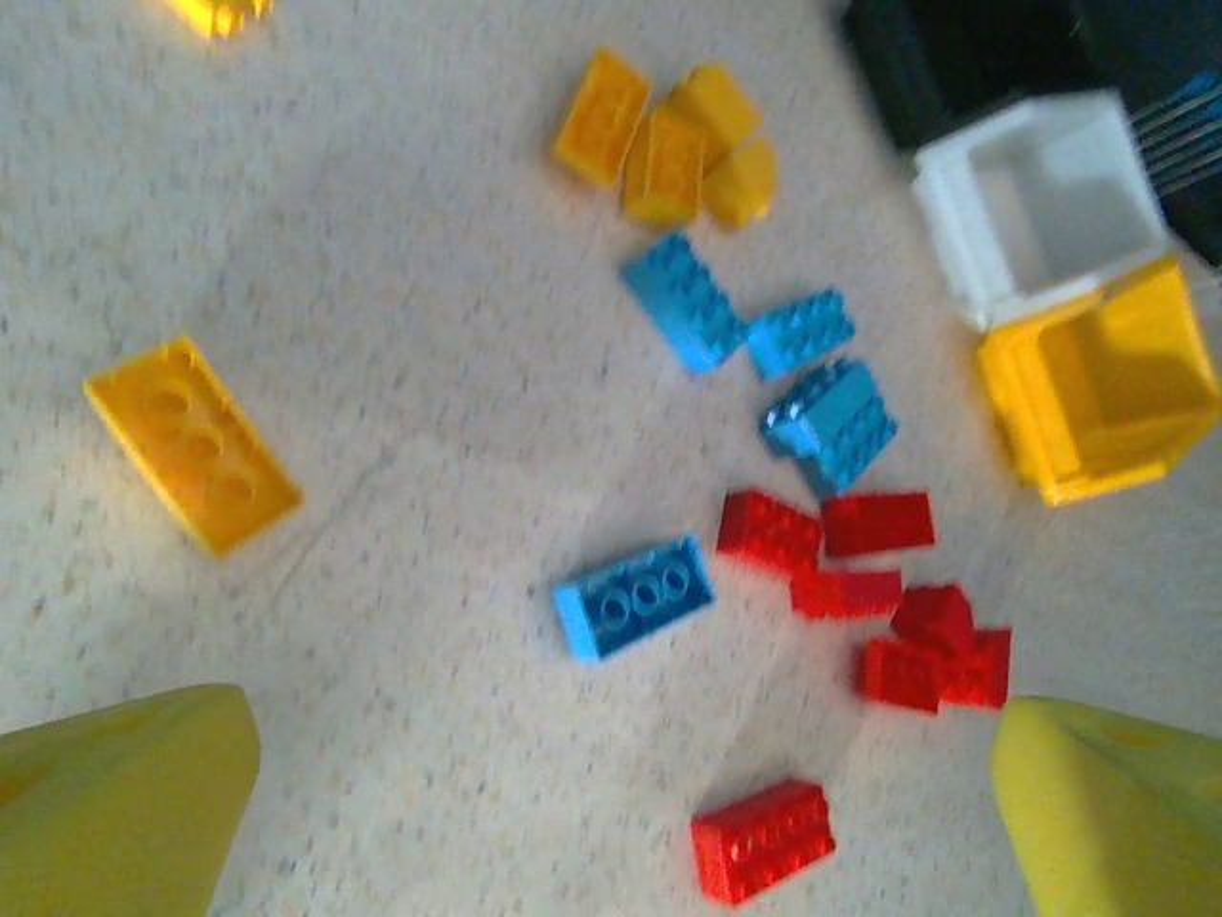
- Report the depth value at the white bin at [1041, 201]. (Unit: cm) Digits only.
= 57.6
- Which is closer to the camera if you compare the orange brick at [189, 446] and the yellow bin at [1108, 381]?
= orange brick
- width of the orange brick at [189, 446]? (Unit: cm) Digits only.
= 3.3
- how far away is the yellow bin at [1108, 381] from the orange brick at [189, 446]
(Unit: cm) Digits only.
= 62.3
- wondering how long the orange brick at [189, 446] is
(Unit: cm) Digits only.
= 6.3
